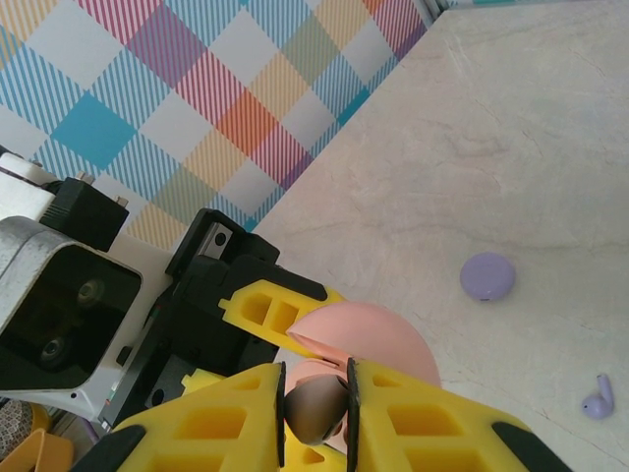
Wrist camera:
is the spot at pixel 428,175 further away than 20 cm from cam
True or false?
true
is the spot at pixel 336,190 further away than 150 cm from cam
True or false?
false
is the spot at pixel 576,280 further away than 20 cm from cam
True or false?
true
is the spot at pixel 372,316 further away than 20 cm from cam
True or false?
false
